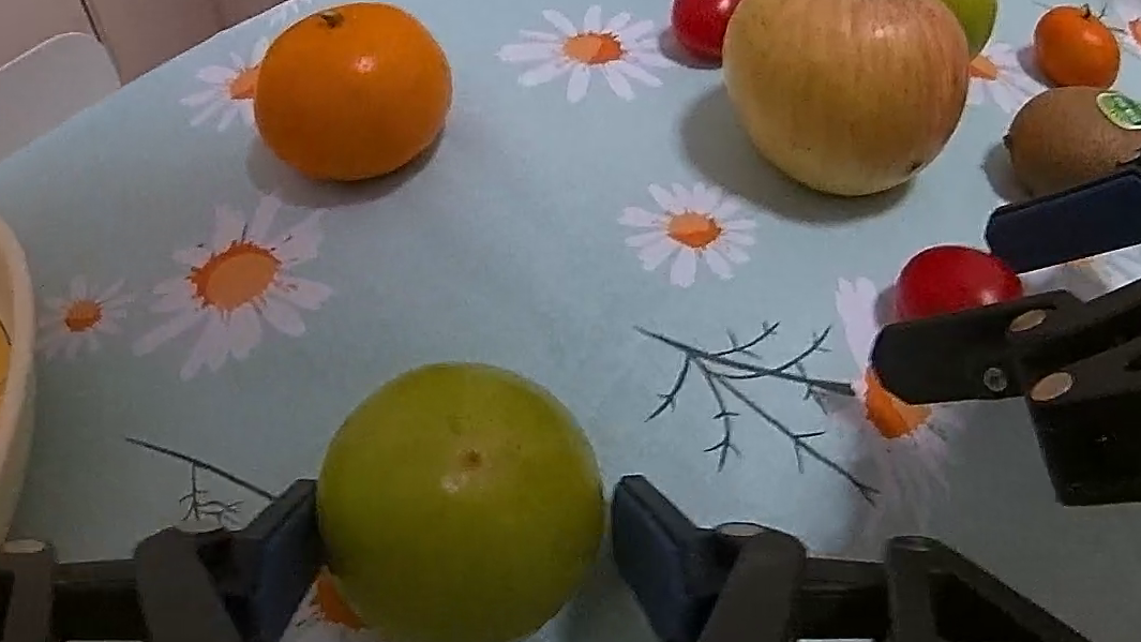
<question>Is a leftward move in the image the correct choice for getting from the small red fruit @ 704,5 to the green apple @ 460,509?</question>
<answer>yes</answer>
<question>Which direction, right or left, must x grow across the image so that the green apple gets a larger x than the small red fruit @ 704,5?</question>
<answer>left</answer>
